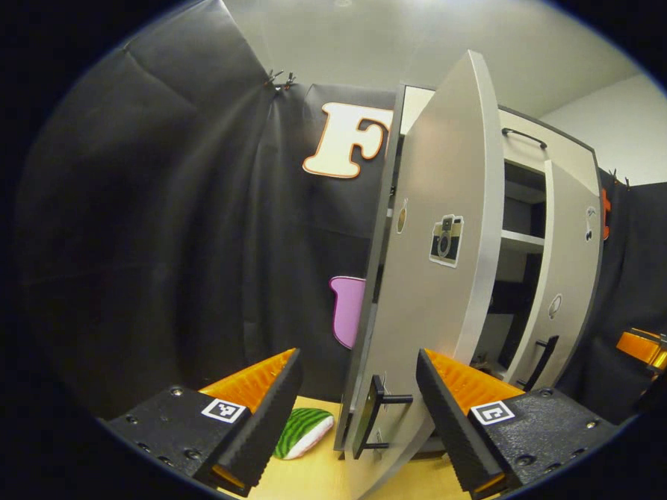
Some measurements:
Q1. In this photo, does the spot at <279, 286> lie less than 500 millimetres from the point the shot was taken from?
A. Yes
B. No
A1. B

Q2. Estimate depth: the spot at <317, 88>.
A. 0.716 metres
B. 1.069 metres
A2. A

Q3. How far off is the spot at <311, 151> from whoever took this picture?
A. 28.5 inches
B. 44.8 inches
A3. A

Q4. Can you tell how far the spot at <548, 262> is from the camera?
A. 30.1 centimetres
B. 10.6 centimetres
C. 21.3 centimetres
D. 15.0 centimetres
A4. D

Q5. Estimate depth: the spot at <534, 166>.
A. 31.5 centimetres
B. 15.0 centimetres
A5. A

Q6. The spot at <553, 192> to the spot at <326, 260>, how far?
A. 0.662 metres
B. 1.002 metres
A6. A

